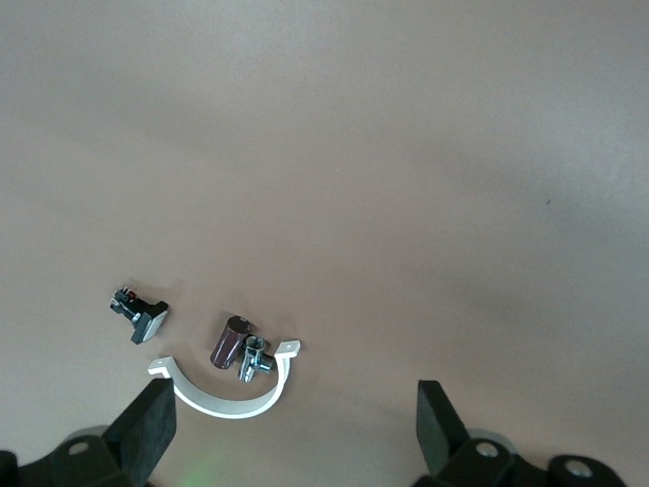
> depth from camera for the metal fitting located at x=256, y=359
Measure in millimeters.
487mm
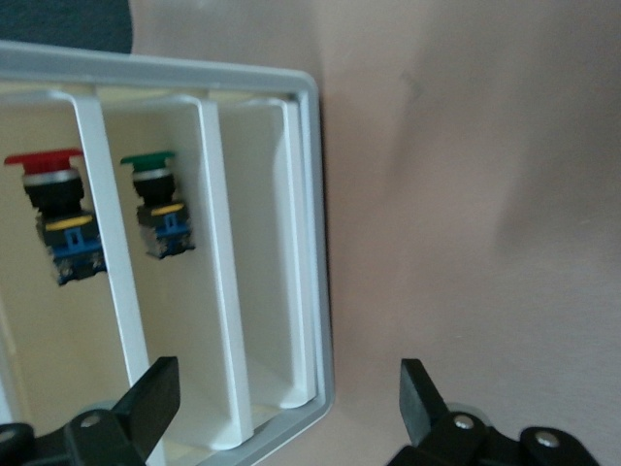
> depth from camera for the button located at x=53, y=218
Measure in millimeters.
221mm
